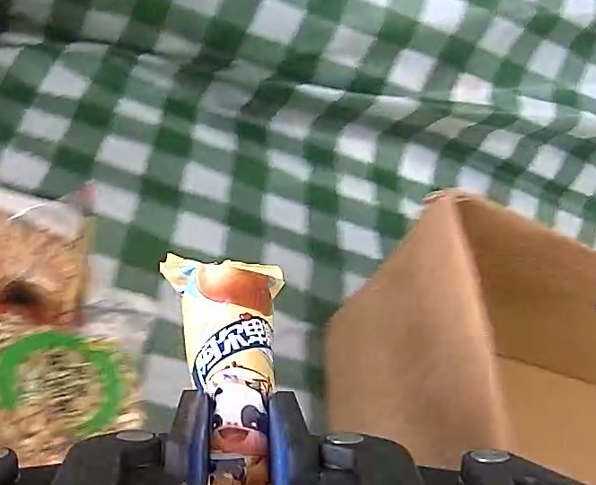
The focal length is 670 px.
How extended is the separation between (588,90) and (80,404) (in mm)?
527

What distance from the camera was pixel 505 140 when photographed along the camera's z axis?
58.8cm

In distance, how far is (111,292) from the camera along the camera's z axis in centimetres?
36.6

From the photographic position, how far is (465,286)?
11.55 inches

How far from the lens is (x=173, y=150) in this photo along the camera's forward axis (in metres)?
0.479

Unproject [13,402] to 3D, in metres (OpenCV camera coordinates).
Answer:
(-0.117, 0.067, 0.253)

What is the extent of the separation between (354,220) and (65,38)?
0.898 feet

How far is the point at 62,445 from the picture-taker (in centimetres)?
25.0

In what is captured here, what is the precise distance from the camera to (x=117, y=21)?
48.6 centimetres

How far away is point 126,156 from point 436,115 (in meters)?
0.260

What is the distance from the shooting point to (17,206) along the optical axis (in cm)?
30.2

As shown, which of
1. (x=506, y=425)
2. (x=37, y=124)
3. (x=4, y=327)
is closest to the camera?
(x=506, y=425)

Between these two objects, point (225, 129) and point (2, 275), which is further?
point (225, 129)

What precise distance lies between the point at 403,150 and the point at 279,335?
0.255 metres

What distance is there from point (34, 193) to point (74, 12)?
182 mm

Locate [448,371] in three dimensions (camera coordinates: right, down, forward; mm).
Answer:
(66, 55, 280)

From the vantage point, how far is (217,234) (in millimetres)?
434

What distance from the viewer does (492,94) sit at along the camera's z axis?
56.2cm

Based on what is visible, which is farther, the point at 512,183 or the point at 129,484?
the point at 512,183

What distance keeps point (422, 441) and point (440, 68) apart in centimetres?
35.7

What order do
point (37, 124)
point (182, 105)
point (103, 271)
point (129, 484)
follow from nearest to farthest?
point (129, 484) → point (103, 271) → point (37, 124) → point (182, 105)

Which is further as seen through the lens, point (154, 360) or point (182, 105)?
point (182, 105)

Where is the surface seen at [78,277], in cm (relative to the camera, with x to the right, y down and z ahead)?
(-11.0, 1.7, 32.2)
